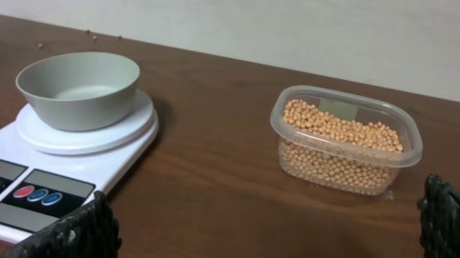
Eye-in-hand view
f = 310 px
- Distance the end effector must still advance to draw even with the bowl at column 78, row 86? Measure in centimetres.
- I'd say 28.7 centimetres.
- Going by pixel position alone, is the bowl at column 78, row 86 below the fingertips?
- No.
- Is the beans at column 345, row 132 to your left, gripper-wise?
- no
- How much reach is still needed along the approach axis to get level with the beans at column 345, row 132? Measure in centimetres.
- Estimated 25.0 centimetres.
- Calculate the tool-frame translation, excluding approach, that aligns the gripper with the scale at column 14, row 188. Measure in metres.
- It's 0.222 metres left and 0.110 metres down in the gripper's frame.
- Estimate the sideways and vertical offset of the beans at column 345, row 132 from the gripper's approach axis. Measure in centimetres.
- To line the gripper up with the beans at column 345, row 132 in its own frame, it should move 9.9 centimetres right and 10.8 centimetres down.
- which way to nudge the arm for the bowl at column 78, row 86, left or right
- Going by the photo, left.
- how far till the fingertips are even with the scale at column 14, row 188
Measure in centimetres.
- 14.8 centimetres more.
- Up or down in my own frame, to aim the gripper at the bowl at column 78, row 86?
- For pointing at the bowl at column 78, row 86, the required vertical shift in the gripper's frame is down.
